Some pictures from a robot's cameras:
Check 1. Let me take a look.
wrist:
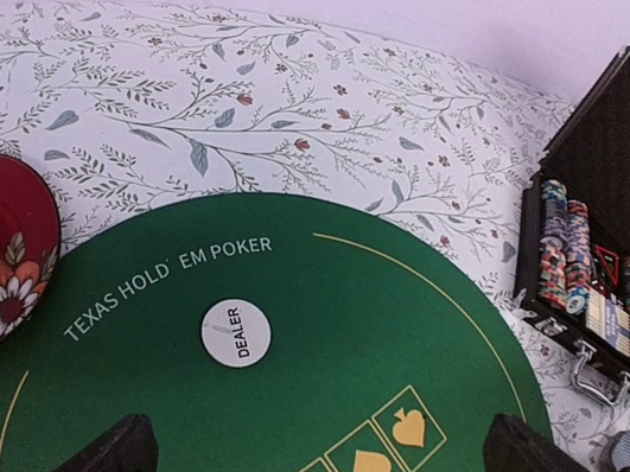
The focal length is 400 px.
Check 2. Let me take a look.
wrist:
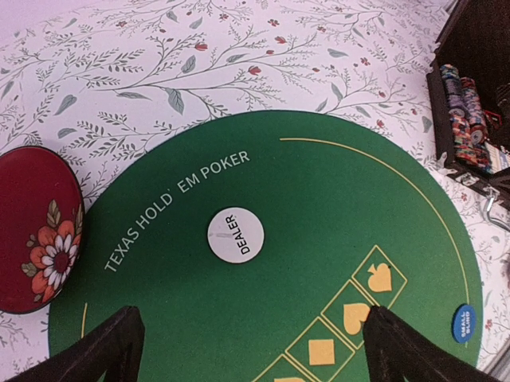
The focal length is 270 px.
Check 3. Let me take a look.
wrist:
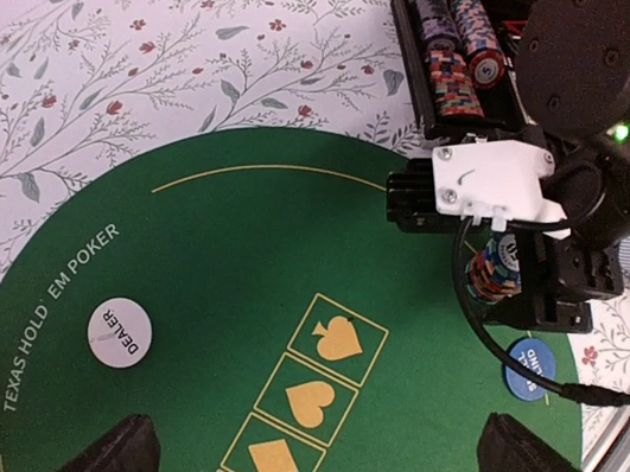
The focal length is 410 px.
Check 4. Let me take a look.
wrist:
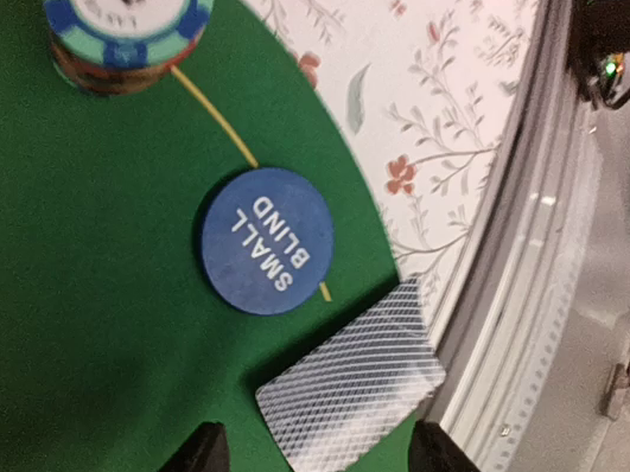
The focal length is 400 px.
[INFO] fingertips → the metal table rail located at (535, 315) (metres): 0.22
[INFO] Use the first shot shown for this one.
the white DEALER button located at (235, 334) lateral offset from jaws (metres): 0.06 to the left
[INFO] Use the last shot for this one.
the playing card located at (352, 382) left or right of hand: right
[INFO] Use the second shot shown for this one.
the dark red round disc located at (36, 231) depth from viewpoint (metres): 0.19
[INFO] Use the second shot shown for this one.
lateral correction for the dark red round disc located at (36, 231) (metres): 0.20 to the left
